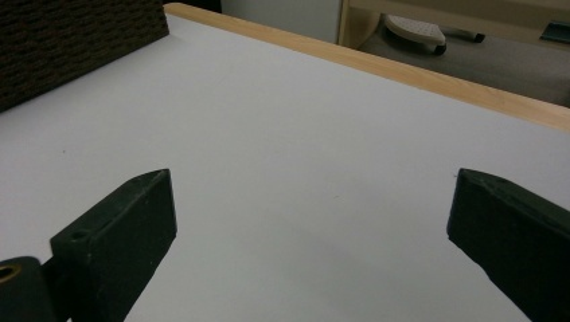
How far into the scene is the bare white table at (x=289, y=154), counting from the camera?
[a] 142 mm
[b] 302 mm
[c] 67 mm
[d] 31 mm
[b]
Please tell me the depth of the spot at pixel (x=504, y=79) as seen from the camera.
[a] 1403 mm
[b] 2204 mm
[a]
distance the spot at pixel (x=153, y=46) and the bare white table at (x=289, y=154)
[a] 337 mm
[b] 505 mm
[a]
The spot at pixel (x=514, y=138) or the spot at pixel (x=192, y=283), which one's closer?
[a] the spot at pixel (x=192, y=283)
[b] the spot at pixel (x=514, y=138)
[a]
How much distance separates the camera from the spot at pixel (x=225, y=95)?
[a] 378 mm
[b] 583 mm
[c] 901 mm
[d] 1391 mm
[a]
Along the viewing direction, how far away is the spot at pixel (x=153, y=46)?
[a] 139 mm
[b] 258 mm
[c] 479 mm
[c]
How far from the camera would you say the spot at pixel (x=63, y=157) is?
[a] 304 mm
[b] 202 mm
[a]
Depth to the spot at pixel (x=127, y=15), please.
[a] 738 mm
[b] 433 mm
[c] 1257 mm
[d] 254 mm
[b]
